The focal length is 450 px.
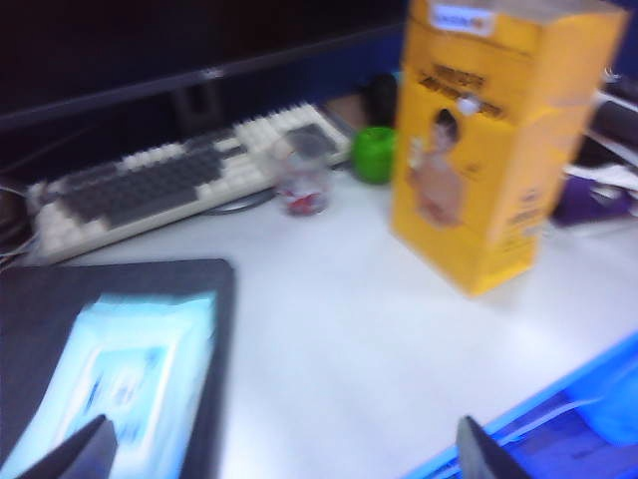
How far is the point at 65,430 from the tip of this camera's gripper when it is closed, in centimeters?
30.9

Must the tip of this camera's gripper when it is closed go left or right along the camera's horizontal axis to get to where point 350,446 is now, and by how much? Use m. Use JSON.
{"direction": "right", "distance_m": 0.028}

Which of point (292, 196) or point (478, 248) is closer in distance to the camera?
point (478, 248)

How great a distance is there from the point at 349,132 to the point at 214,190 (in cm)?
23.6

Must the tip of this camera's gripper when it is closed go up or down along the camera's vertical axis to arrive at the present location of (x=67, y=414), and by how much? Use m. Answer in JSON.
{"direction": "down", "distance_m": 0.091}

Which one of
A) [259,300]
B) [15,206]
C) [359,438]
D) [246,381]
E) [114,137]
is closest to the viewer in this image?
[359,438]

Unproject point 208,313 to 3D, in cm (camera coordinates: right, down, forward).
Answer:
(-11.0, 6.8, 42.0)

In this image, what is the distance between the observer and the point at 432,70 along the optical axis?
0.414 meters

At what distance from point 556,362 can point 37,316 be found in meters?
0.517

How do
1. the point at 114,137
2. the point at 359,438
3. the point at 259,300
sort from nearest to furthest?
the point at 359,438 < the point at 259,300 < the point at 114,137

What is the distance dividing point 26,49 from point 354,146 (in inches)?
15.71

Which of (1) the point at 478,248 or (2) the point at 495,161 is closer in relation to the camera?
(2) the point at 495,161

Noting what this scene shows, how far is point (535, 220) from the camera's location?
462 mm

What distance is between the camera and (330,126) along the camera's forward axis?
0.714m

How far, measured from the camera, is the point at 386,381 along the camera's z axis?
16.56 inches

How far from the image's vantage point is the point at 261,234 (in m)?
0.592

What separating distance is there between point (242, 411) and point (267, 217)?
284mm

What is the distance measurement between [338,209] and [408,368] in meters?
0.263

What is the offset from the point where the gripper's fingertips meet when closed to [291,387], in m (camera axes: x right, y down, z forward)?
(-0.024, 0.098, 0.326)

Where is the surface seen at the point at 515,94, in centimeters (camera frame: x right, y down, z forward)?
(14.7, -11.4, 35.5)

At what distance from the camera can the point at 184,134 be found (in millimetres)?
690

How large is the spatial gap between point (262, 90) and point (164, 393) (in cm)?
55.4

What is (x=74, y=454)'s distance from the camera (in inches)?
3.16

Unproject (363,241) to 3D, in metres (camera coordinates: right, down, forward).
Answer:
(0.045, 0.002, 0.570)

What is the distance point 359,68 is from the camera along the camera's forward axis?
32.84 inches

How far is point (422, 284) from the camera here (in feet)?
1.678

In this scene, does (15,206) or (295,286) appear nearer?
(295,286)
